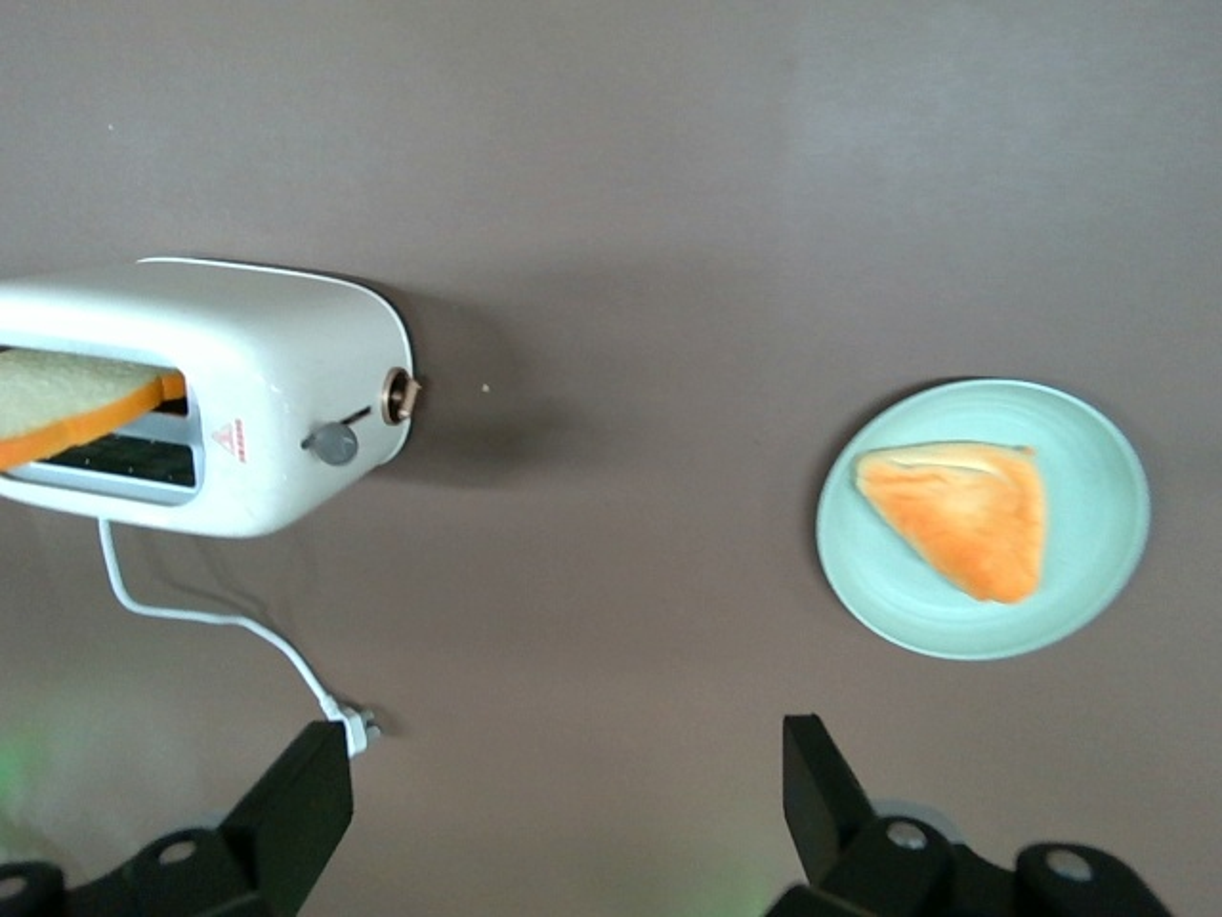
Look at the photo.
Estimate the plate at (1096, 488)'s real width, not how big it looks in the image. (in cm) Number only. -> 20.4
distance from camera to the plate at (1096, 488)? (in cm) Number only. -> 46.6
